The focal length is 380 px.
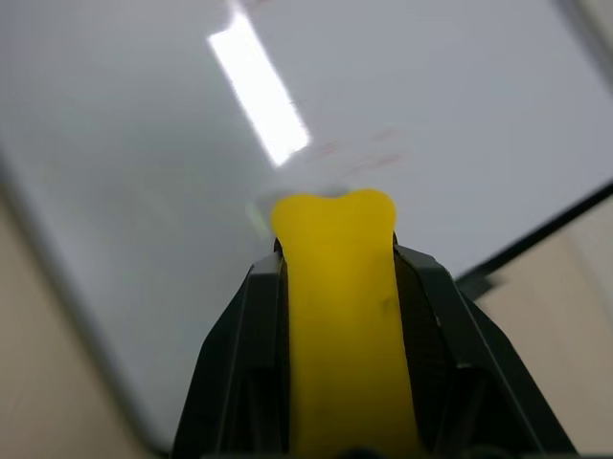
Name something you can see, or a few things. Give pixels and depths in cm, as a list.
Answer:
- eraser (337, 288): 8.6 cm
- drawings (363, 153): 12.0 cm

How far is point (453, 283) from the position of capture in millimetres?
73

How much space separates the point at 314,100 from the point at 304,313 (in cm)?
7.1

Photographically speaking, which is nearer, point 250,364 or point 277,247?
point 250,364

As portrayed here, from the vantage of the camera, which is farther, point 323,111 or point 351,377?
point 323,111

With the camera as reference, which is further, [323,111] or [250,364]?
[323,111]

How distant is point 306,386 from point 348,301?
0.79 inches

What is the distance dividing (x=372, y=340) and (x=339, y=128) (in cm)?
6.9

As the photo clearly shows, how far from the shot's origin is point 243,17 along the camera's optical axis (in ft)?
0.397

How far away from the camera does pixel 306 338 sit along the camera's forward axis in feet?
0.260

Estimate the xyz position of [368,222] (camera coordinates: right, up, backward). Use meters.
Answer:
(0.017, 0.002, -0.095)

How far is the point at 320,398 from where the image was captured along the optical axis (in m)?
0.074

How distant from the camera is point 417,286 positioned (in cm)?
7.4

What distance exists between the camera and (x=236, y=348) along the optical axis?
63 millimetres

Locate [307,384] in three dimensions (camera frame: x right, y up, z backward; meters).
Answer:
(0.001, -0.031, -0.075)

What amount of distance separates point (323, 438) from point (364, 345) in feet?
0.064

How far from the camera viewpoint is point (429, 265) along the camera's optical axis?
7.9cm

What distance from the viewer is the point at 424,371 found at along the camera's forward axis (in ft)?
0.224
